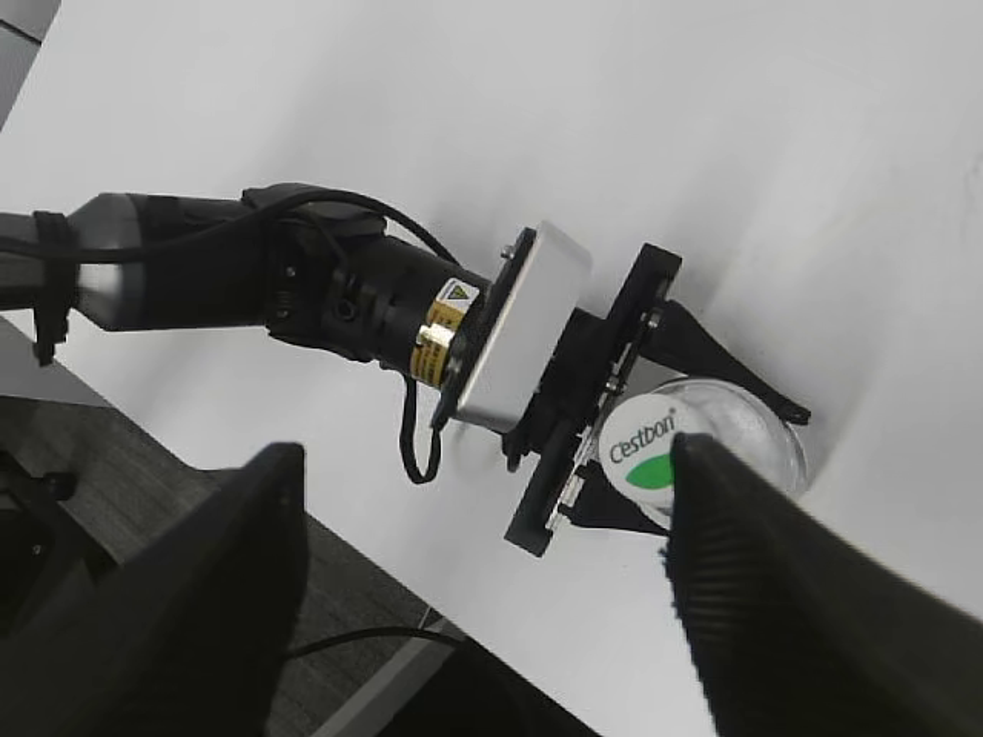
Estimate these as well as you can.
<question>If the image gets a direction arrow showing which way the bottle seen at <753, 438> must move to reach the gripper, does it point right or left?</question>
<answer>left</answer>
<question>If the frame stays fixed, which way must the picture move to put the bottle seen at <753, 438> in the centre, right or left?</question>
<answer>left</answer>
